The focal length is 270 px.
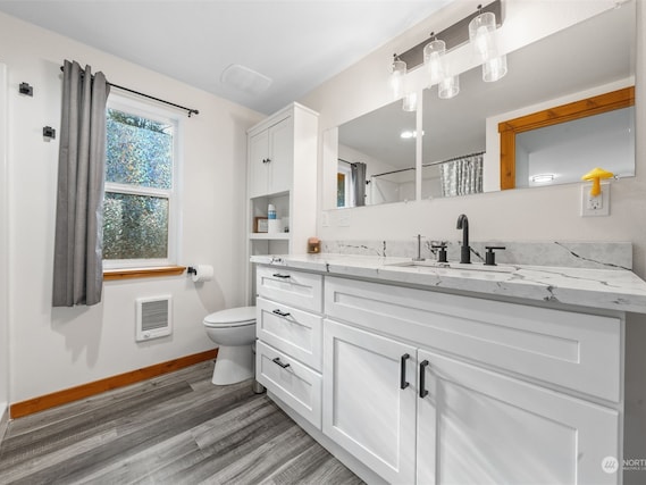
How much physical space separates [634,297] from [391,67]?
5.76ft

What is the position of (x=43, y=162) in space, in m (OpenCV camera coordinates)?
(-1.70, -0.49, 1.63)

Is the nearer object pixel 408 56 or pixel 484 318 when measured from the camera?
pixel 484 318

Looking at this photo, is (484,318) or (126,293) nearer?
(484,318)

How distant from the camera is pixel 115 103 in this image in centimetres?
197

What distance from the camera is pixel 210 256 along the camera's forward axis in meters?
2.36

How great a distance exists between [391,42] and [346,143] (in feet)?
2.23

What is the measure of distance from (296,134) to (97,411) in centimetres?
224

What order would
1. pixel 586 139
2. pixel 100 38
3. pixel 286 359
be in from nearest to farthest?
pixel 586 139
pixel 286 359
pixel 100 38

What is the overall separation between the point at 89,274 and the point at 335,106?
2063 mm

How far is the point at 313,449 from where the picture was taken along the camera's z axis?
1315mm

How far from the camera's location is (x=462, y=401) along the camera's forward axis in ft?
2.69

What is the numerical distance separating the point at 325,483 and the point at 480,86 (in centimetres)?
198

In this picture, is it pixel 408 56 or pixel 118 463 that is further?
pixel 408 56

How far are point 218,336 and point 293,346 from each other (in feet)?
2.33

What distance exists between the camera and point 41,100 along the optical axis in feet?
5.33

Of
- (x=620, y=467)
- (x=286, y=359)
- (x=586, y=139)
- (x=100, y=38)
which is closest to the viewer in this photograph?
(x=620, y=467)

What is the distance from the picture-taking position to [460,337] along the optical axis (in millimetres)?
820

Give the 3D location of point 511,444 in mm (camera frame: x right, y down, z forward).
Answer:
(517, 554, 734)

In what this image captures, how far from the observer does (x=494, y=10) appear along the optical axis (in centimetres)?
133

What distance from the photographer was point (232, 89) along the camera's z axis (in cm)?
229

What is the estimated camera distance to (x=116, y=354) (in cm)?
188

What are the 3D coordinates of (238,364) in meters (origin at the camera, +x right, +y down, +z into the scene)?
(-0.61, 0.88, 1.94)
